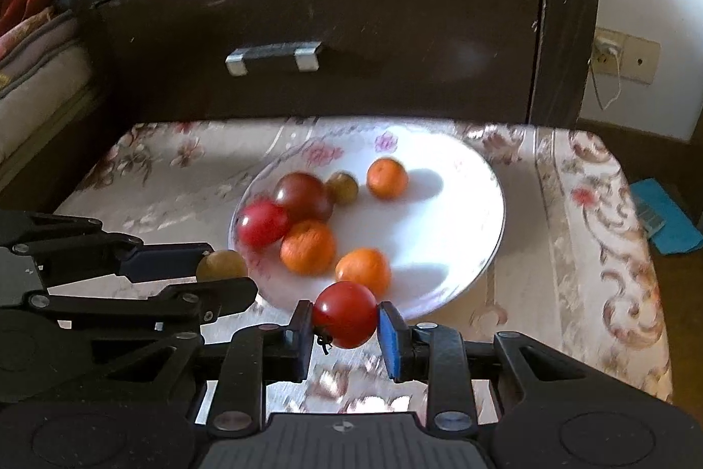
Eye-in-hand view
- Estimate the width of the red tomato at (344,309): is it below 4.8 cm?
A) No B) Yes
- B)
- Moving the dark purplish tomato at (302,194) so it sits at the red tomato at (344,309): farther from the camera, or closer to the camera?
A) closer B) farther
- A)
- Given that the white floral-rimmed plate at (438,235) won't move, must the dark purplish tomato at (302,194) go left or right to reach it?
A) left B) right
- B)
